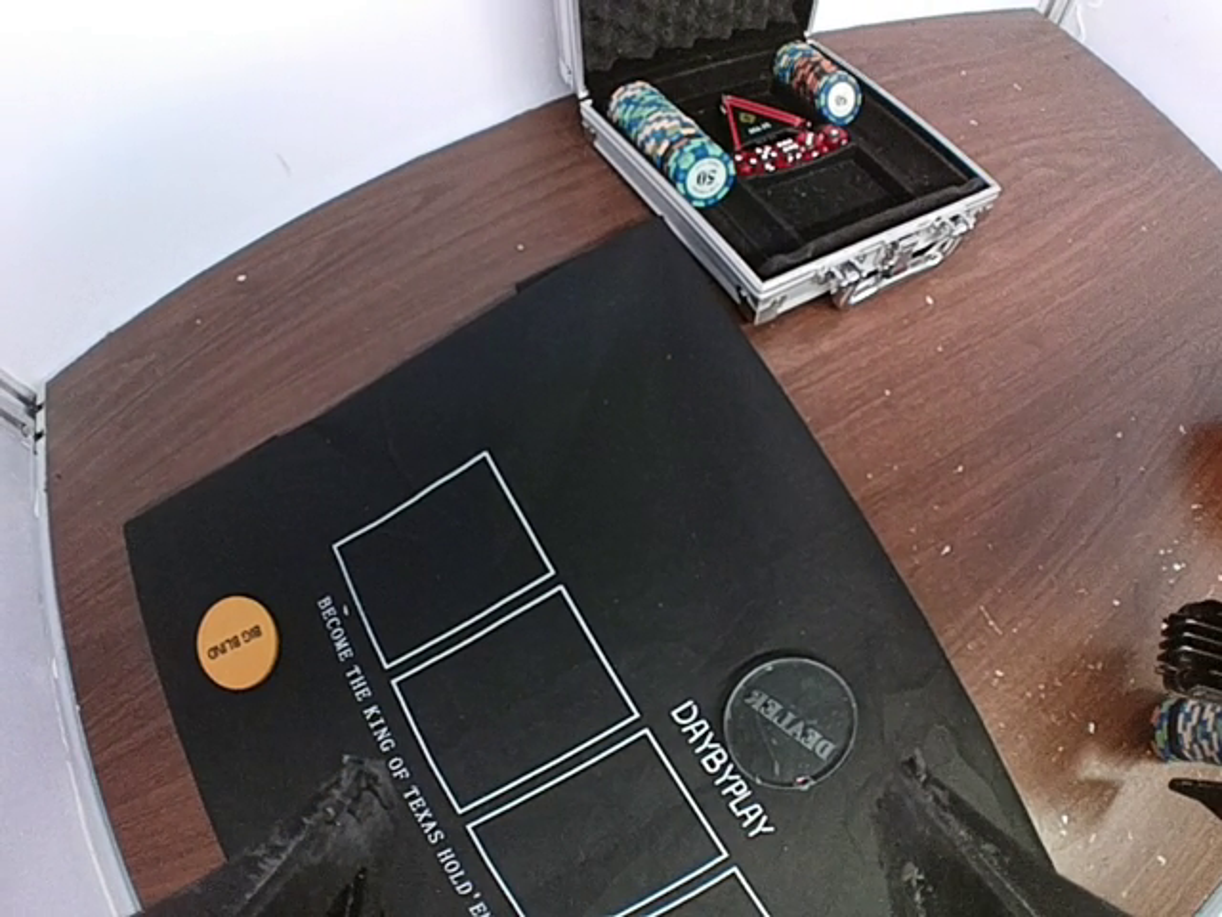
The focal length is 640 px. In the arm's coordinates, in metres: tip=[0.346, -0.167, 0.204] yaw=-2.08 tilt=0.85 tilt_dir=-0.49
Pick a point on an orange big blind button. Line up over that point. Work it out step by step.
Orange big blind button: at (239, 639)
Going straight down, the gripper lands at: (648, 767)
Error right in the image ≈ -0.211 m
Error up in the image ≈ 0.048 m
Image right, in the arm's axes = (cos(yaw), sin(yaw)) = (cos(-2.08), sin(-2.08)) = (-0.487, -0.873)
Image up, in the arm's axes = (-sin(yaw), cos(yaw)) = (0.873, -0.487)
Move = error right × image right + error up × image up = -0.211 × (-0.487, -0.873) + 0.048 × (0.873, -0.487) = (0.145, 0.161) m
New position = tip + move = (0.346, -0.167) + (0.145, 0.161) = (0.491, -0.006) m
Distance to move = √(0.145² + 0.161²) = 0.217 m
Already lined up (within 0.02 m)? 0.217 ≥ 0.02, so no
